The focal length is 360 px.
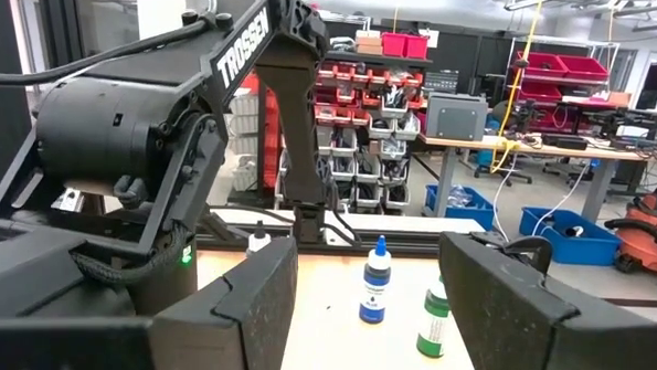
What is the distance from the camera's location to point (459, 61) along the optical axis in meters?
3.472

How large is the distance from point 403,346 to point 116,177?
37.8 cm

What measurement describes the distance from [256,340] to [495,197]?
341.6cm

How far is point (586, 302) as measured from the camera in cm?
6.3

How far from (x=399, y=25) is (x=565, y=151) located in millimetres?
2187

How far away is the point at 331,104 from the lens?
213.6cm

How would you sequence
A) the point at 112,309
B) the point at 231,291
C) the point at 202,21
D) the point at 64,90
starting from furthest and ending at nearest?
the point at 202,21 → the point at 64,90 → the point at 112,309 → the point at 231,291

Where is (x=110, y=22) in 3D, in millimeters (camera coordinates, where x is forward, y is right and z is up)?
(4081, -2487, 1857)

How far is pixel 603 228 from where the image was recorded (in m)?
2.373

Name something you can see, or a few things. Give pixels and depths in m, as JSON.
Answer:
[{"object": "blue bottle", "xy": [374, 282], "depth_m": 0.439}]

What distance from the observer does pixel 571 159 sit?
4069 mm

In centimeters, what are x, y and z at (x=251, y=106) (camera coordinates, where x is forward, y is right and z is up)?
(251.3, -54.2, 55.2)

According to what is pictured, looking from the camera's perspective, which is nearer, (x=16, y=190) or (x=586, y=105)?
(x=16, y=190)

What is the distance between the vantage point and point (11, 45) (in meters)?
2.334

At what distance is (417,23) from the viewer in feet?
11.776

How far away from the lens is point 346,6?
12.265 feet

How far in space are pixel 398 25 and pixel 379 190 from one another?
2151 mm

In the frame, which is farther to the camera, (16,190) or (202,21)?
(202,21)
